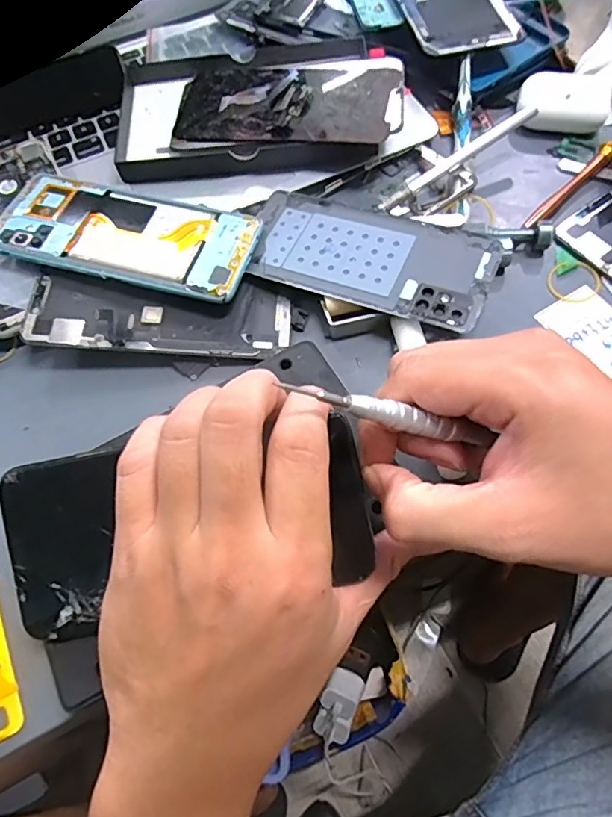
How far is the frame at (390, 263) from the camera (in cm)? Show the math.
Edge pixels: (258, 217), (495, 276)
Actual span ≈ 14.6 cm
Span in the image = √((495 − 258)² + (276 − 217)²) = 244 px
Focal length ≈ 520 px
Distance from the camera = focal length × actual span ÷ span in the image = 520 × 14.6 ÷ 244 = 31.1 cm
